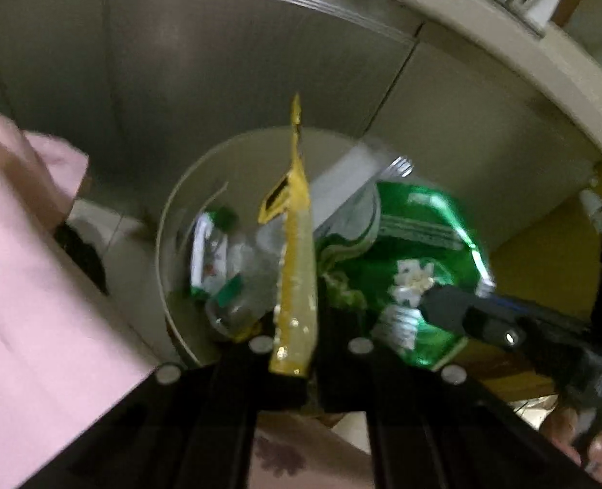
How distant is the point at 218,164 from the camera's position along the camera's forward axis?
0.215 meters

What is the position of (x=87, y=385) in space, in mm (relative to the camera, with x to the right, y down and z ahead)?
(-90, 62, 92)

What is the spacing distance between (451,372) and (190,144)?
0.437 metres

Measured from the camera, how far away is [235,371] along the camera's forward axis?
0.076 m

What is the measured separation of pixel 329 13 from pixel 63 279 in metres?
0.299

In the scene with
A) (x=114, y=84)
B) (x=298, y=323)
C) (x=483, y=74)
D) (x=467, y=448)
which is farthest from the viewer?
(x=114, y=84)

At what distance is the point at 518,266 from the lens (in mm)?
473

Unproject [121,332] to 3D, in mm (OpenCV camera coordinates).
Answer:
(-85, 44, 120)

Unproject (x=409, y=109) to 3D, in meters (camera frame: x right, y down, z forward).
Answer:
(0.123, -0.151, 0.299)

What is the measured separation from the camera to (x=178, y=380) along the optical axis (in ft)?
0.233

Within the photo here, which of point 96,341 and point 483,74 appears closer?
point 96,341

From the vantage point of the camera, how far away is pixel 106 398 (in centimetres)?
9.3

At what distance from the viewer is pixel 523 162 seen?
1.036 feet

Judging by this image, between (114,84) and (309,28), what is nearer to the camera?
(309,28)

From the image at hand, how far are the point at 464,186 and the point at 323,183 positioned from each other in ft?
0.911

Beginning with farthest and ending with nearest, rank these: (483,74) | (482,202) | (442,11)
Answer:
(482,202), (483,74), (442,11)

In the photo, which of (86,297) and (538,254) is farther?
(538,254)

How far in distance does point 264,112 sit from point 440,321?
31.5cm

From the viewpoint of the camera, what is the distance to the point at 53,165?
0.817 feet

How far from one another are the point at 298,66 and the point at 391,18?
113 millimetres

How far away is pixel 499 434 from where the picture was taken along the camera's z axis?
4.9cm

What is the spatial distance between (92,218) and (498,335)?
32.44 inches

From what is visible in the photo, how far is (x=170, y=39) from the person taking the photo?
261 millimetres
